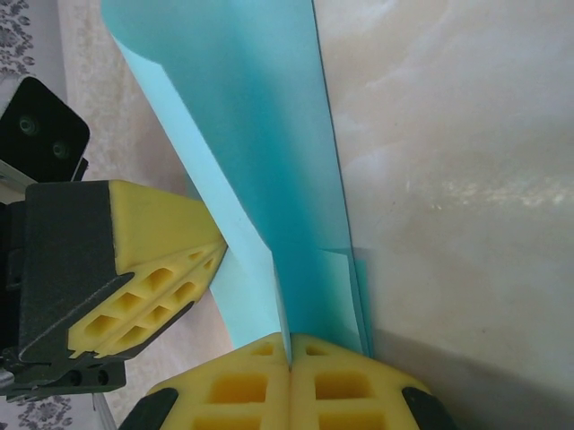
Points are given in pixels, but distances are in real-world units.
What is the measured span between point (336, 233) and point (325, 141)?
0.022m

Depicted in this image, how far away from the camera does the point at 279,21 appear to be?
8.9 centimetres

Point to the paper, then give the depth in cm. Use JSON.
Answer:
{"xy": [260, 134], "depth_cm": 9.3}

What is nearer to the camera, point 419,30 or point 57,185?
point 419,30

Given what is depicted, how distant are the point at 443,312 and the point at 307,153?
0.153ft

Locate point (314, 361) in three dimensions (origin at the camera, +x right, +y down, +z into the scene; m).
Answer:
(0.006, 0.030, 0.074)

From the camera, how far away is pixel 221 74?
9.5 cm

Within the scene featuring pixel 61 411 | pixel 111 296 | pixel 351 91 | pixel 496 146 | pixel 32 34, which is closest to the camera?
pixel 496 146

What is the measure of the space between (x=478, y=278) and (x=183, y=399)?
55mm

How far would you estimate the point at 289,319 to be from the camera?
93 millimetres

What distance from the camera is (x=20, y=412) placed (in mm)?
544

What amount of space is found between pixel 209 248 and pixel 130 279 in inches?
1.09

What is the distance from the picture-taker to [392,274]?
0.075 meters

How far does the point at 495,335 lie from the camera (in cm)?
5.9

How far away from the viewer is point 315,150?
86mm

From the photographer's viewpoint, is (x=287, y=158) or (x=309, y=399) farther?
(x=287, y=158)

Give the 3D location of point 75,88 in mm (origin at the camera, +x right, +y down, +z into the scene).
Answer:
(-269, -166, 444)

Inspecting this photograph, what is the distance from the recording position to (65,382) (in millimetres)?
129
